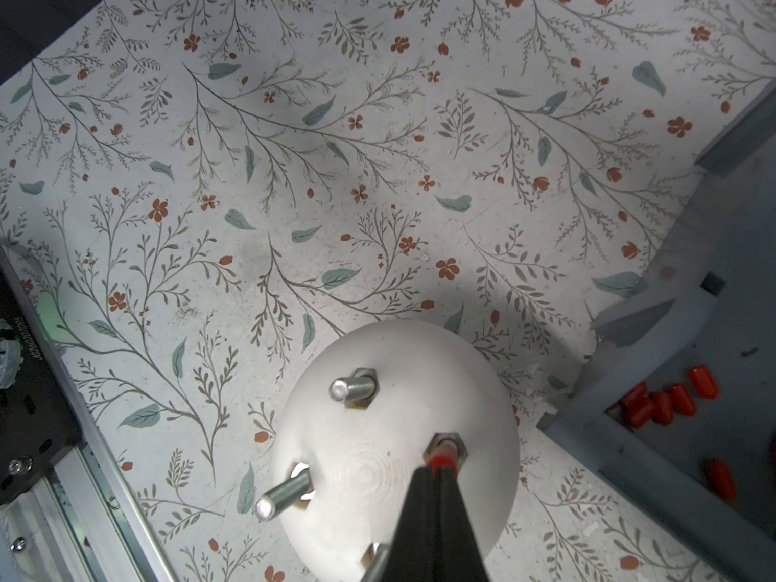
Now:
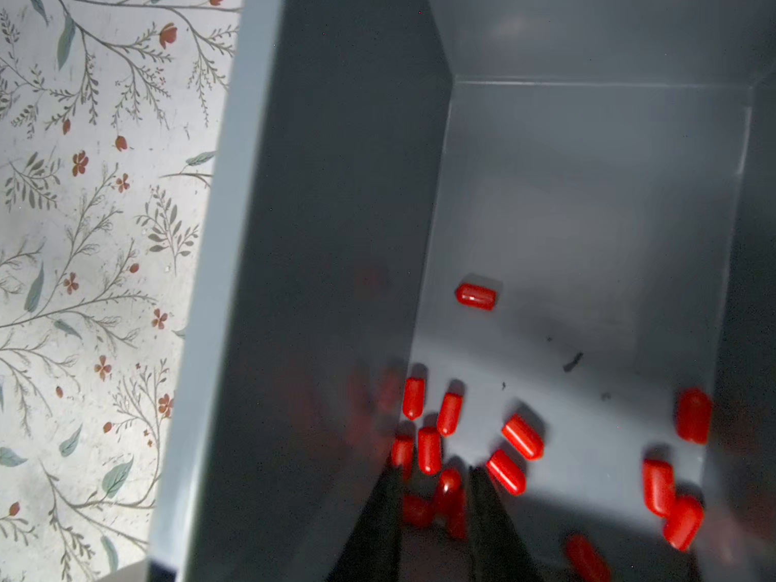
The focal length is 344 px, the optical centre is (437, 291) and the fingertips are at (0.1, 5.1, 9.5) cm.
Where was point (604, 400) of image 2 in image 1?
[761, 385]
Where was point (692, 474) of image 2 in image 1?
out of view
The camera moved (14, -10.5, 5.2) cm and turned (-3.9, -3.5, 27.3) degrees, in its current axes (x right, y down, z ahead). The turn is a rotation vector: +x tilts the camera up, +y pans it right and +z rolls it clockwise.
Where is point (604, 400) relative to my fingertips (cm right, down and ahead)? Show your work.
Match in image 1: (761, 385)
Lens distortion: small
Corrected for the turn = (761, 385) rotated by (3.9, 3.5, -27.3) degrees = (805, 193)
Parallax in y = 193 − 400 = -207 px
Pixels from centre = 193 − 291 = -98 px
Depth = (focal length × move down − pixels from centre × move ahead) / parallax = (344 × (-10.5) − (-98) × 5.2) / (-207) = (-3612 − (-509.6)) / (-207) = -3102.4 / (-207) = 15.0 cm
Right of the camera ≈ 7.3 cm
Down from the camera ≈ 4.4 cm
From the fingertips = (right, down, depth) − fingertips = (7.3, 4.4, 15.0) − (0.1, 5.1, 9.5) = (7.2, -0.7, 5.5) cm
Between the fingers? no
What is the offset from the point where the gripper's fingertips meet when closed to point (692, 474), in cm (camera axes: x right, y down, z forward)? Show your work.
Match in image 1: out of view, so can't triangulate
Estimated depth ≈ 13.8 cm
Right of the camera ≈ 10.3 cm
Down from the camera ≈ 6.8 cm
From the fingertips = (right, down, depth) − fingertips = (10.3, 6.8, 13.8) − (0.1, 5.1, 9.5) = (10.2, 1.7, 4.3) cm
Between the fingers? no
